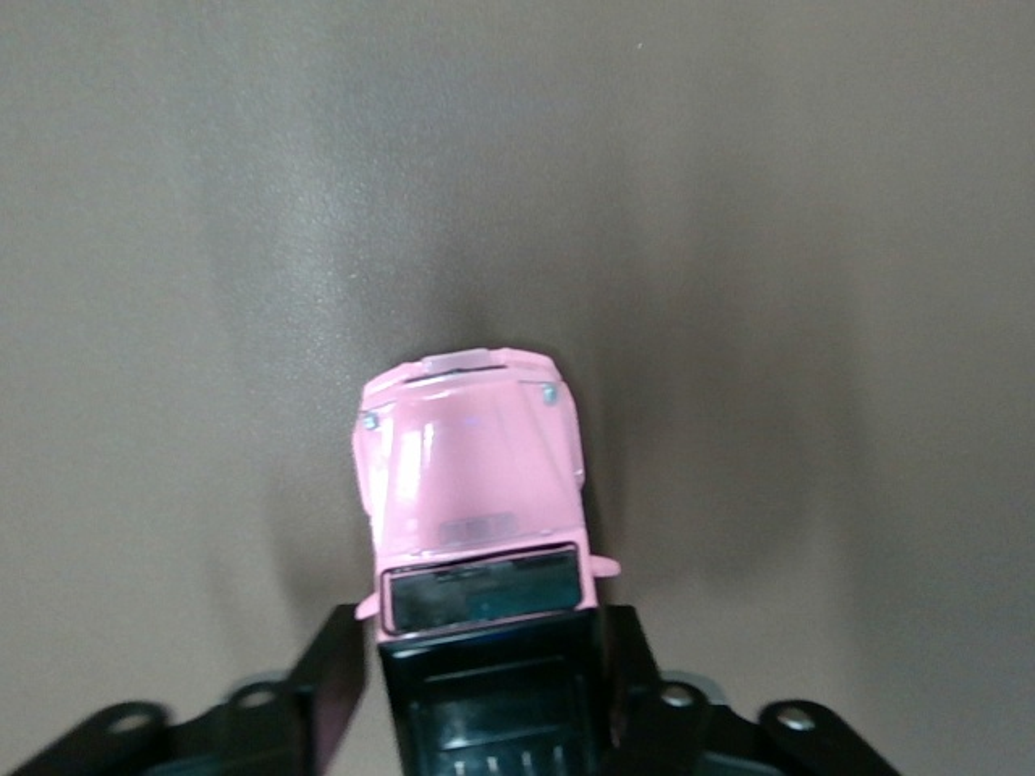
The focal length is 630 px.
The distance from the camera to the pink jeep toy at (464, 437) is 135 millimetres.
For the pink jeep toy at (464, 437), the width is 48 millimetres.
